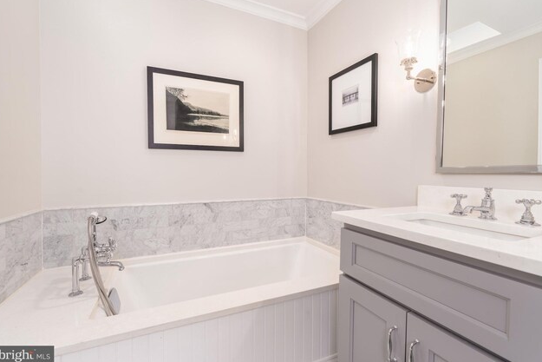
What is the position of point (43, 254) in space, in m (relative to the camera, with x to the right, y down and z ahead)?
(-1.43, 0.46, 1.56)

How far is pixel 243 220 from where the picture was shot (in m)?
2.09

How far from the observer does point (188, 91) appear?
187cm

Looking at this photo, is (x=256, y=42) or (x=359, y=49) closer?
(x=359, y=49)

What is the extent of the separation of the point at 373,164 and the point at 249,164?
981 millimetres

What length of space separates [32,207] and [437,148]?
88.4 inches

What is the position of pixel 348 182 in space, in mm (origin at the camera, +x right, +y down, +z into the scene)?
(581, 13, 1869)

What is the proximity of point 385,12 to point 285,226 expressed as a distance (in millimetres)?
1727

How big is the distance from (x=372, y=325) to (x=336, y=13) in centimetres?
212

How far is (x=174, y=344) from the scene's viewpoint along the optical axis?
1.06m

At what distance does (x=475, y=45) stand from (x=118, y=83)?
205cm

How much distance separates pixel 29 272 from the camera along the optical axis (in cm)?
141

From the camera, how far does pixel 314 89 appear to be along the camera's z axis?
2.23 metres

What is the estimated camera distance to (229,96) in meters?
2.01

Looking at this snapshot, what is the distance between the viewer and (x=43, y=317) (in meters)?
1.07

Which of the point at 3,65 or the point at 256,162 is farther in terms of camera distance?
the point at 256,162

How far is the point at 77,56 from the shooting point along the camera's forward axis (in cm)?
160

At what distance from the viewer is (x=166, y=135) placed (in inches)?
71.6

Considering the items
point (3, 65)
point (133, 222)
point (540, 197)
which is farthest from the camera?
point (133, 222)

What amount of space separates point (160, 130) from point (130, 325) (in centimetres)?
126

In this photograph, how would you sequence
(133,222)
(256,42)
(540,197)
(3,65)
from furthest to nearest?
(256,42) > (133,222) > (3,65) > (540,197)

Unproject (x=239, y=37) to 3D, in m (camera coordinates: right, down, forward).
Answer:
(-0.26, -1.18, 2.05)

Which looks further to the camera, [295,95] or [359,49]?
[295,95]
